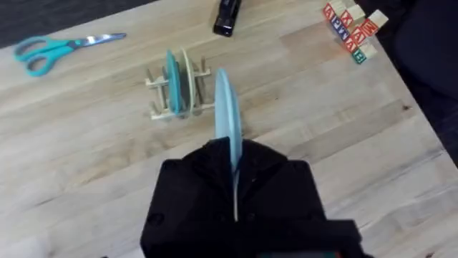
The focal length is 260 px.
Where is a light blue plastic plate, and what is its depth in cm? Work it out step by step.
Location: (172, 67)
Edge pixels: (171, 52), (176, 114)
Size in the image = sqrt((176 - 171)^2 + (114 - 52)^2) = 62 px
Real size ≈ 10.1 cm
Depth = focal length * real size / size in the image = 260 * 10.1 / 62 = 42.4 cm
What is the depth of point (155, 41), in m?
0.544
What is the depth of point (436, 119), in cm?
146.9
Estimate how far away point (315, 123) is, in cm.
52.7
